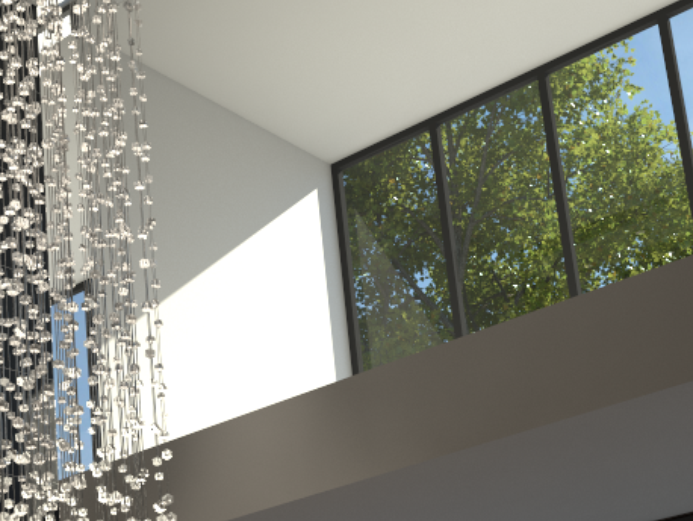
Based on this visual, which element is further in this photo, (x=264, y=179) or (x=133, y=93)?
(x=264, y=179)

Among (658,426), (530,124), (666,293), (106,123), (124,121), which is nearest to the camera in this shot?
(666,293)

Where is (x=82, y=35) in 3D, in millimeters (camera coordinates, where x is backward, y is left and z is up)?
(-5566, 1047, 872)

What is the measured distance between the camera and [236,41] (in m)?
8.30

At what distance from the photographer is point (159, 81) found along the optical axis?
850 centimetres

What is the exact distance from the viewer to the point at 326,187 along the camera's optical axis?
31.5 feet

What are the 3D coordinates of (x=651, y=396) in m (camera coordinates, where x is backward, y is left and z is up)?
(-5.10, -1.21, -0.53)

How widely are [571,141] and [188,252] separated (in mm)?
2520

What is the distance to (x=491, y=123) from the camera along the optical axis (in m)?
8.95

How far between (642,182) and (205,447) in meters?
3.28

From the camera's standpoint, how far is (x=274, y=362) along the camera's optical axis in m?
8.44

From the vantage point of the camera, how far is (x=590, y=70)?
8559 millimetres

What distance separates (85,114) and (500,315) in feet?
12.3

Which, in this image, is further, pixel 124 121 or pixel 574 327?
pixel 124 121

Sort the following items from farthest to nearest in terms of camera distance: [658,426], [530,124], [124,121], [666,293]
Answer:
1. [530,124]
2. [124,121]
3. [658,426]
4. [666,293]

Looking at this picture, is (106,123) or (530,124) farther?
(530,124)

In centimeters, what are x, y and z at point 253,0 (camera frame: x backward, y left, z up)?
(-795, 52, 146)

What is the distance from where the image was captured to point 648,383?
5.08 meters

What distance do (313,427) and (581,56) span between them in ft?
12.0

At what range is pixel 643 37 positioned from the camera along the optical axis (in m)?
8.38

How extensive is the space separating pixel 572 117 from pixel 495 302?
1.26 meters

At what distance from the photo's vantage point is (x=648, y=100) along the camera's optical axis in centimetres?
823

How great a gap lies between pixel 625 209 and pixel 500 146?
3.65ft
